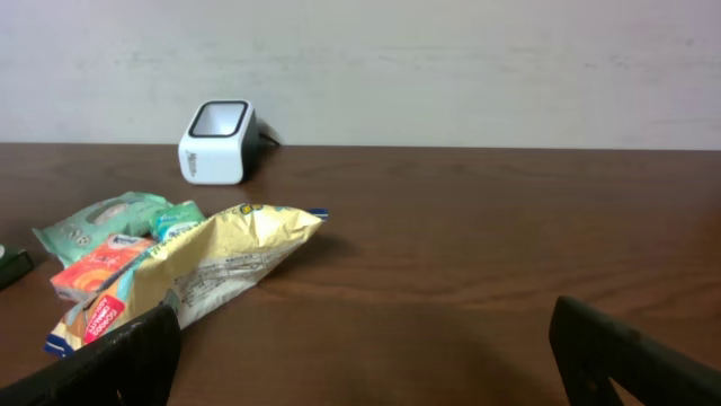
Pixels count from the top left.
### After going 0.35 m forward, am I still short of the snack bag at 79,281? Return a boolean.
false

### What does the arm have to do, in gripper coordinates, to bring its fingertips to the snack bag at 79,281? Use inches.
left 9.5 in, down 4.8 in and forward 7.2 in

